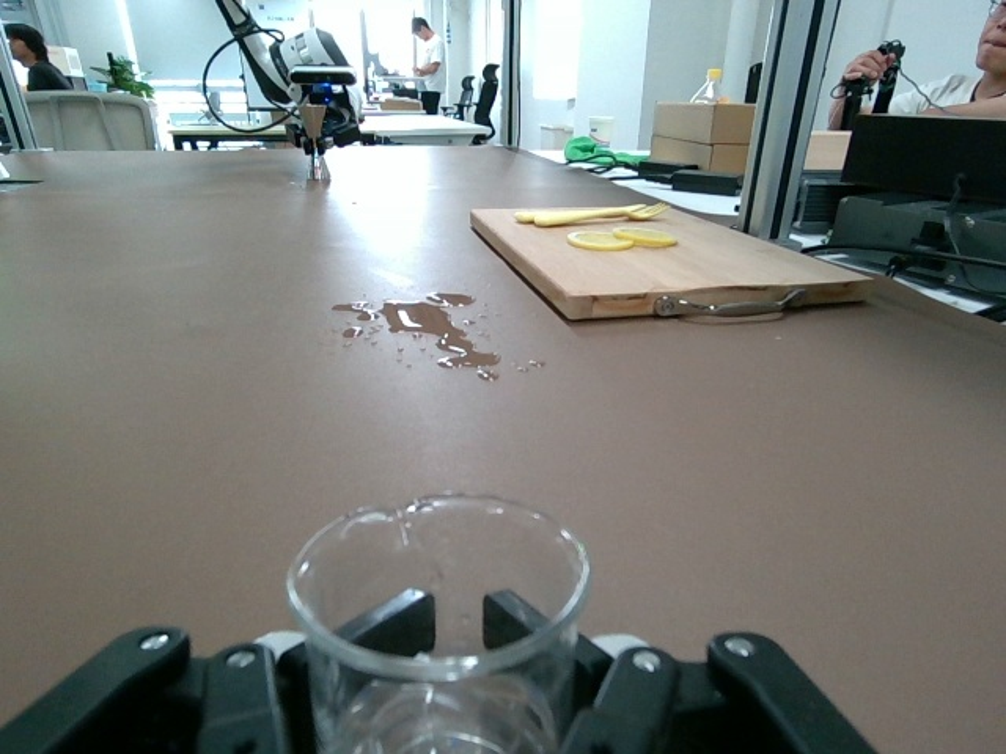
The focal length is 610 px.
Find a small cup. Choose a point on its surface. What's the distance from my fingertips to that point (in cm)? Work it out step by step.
Where the fingertips would meet: at (467, 601), depth ≈ 16.4 cm
Small cup: at (469, 682), depth ≈ 10.2 cm
Forward = object depth - fingertip depth = 10.2 - 16.4 = -6.2 cm
Right of the fingertips ≈ 0.4 cm
Down from the fingertips ≈ -0.9 cm
Distance = √(forward² + right² + down²) = √((-6.2)² + 0.4² + (-0.9)²) = 6.3 cm
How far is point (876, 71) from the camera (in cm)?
131.1
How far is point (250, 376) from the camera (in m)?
0.319
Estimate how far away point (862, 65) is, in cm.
132.0
